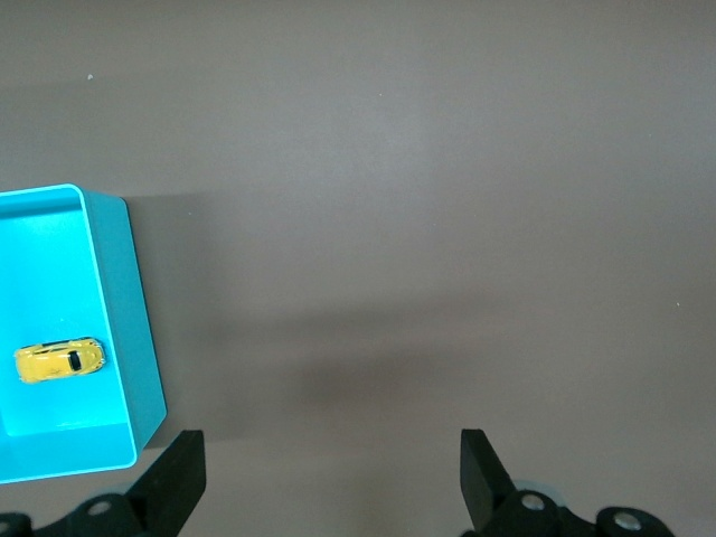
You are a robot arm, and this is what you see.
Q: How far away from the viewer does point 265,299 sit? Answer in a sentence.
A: The distance from the camera to point 265,299 is 57.0 centimetres.
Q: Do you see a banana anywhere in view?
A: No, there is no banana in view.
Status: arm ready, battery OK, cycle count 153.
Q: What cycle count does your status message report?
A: The reported cycle count is 153.
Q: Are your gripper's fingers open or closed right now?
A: Open
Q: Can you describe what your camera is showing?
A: A yellow toy car sits in a bright blue bin at the left on a plain grey surface, with two black gripper fingers at the bottom edge.
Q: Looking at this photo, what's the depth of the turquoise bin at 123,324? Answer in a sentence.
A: The depth of the turquoise bin at 123,324 is 49.6 centimetres.
